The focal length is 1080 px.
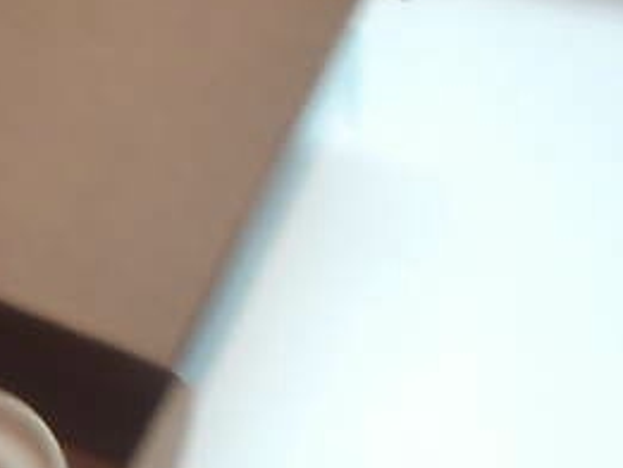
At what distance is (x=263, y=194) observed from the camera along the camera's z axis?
1.066 feet

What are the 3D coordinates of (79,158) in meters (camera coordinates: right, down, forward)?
(-0.073, -0.024, 0.338)

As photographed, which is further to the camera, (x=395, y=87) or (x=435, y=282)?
(x=395, y=87)

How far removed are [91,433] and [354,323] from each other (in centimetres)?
10.8

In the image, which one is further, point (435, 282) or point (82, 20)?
point (435, 282)

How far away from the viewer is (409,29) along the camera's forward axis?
1.678 ft

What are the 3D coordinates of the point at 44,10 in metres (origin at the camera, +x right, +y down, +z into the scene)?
(-0.095, -0.079, 0.376)

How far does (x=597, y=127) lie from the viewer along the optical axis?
48.6 cm

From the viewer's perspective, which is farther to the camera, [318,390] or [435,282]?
[435,282]

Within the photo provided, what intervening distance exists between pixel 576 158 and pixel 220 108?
0.179m

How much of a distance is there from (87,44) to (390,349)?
5.97 inches

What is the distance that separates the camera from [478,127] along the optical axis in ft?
1.559

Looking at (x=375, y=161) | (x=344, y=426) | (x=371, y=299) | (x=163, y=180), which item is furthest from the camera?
(x=375, y=161)

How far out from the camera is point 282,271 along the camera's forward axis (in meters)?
0.407

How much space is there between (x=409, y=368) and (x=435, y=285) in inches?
1.61

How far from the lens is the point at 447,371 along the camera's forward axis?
0.390m

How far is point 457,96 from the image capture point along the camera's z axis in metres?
0.486

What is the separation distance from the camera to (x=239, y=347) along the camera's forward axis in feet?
1.253

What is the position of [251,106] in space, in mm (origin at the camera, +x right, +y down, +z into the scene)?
(-20, -43, 361)

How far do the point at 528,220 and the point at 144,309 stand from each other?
19.2 centimetres

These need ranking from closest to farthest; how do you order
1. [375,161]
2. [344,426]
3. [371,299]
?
[344,426] → [371,299] → [375,161]

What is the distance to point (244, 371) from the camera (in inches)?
14.79

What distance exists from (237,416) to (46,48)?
0.463 ft
